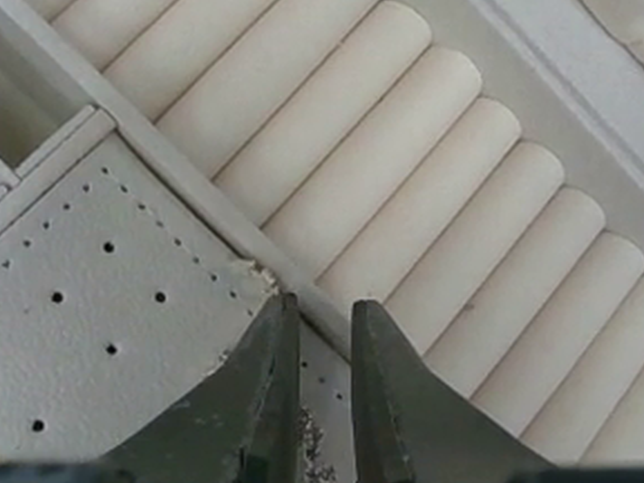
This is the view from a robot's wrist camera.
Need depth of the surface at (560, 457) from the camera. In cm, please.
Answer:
17.9 cm
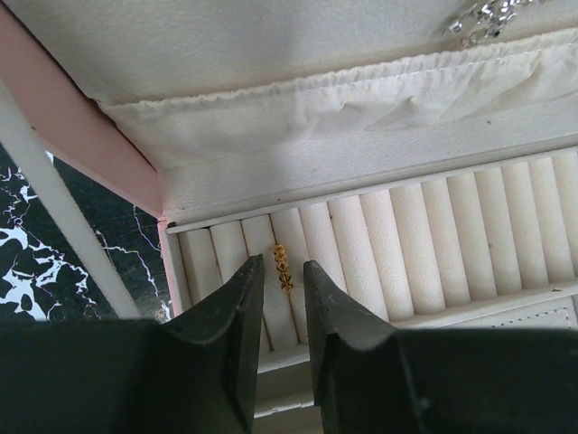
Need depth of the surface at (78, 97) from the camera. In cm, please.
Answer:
8.2 cm
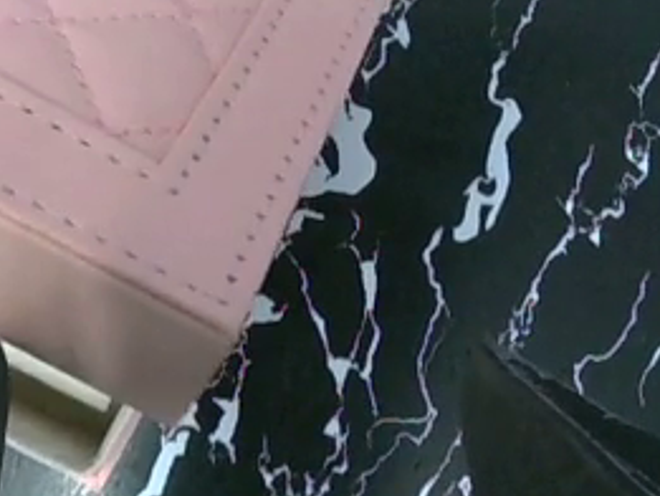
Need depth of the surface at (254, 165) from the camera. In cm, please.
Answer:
14.9 cm
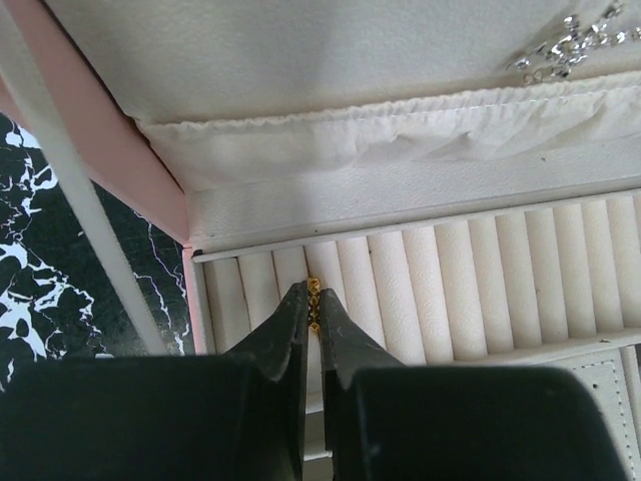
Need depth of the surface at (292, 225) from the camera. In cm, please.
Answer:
14.3 cm
